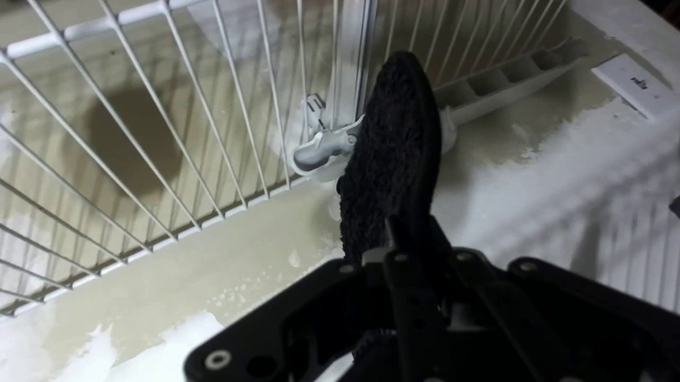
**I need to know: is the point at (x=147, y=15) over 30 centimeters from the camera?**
No

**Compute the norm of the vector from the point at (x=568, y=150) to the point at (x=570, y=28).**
24.0 centimeters

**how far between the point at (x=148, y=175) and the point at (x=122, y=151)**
5.0 centimeters

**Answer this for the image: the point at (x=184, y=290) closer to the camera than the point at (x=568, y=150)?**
Yes

